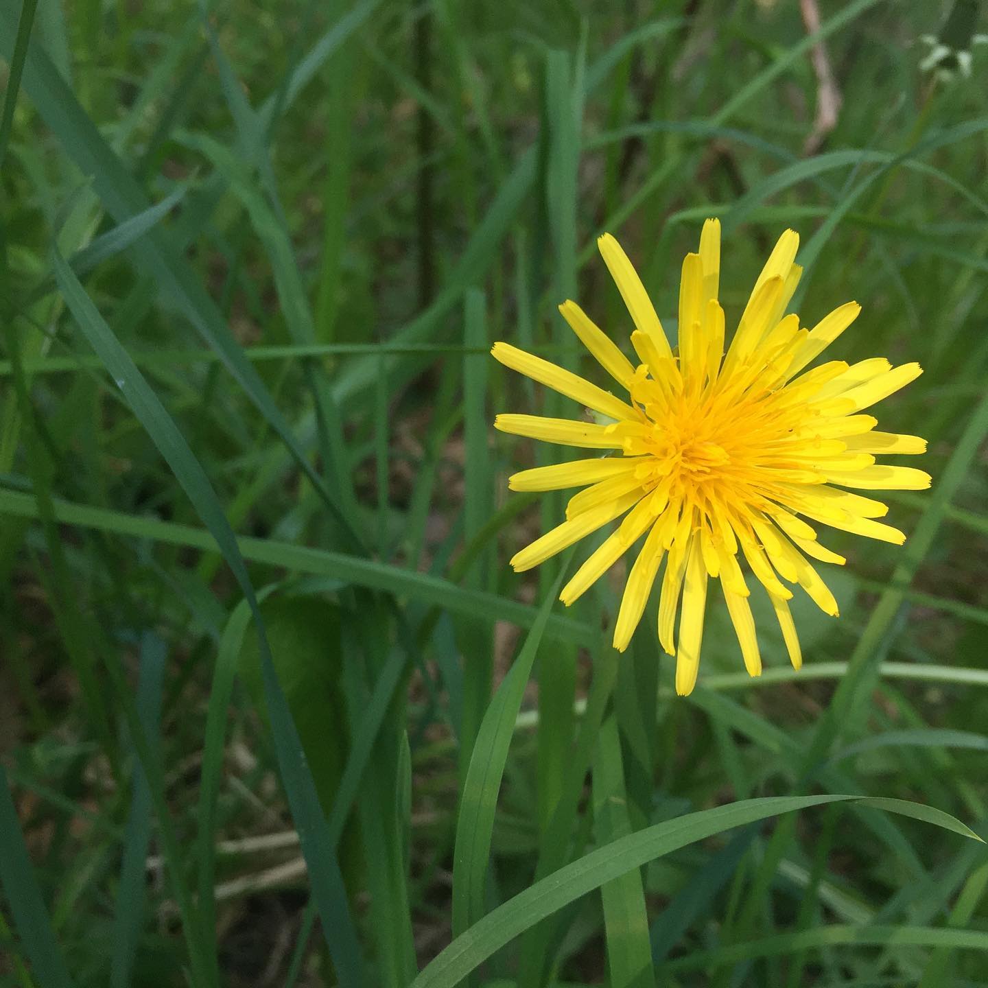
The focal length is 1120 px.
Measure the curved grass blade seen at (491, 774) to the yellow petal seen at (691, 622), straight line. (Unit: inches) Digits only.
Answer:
0.9
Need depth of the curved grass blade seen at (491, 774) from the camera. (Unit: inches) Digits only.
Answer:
3.7
